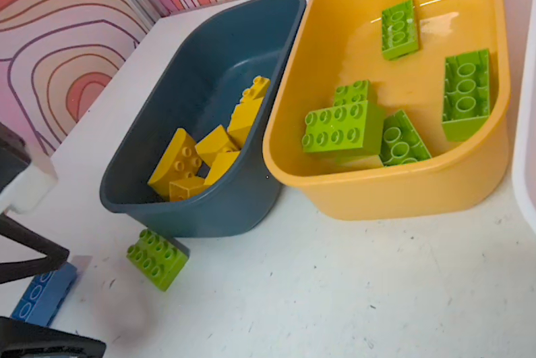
If the arm adds an item to the right end of the row formed by the lime green brick located at (341, 129) and the green lego located at (467, 73), which one does it go next to, the green lego located at (467, 73) or the lime green brick located at (341, 129)?
=> the green lego
When handing tools across in bottom-to-top image order, which of the lime green brick located at (341, 129) or the green lego located at (467, 73) passes over last?
=> the green lego
Panning which way, left or right, would be sensible if you want the green lego located at (467, 73) centred in the shot?
=> right
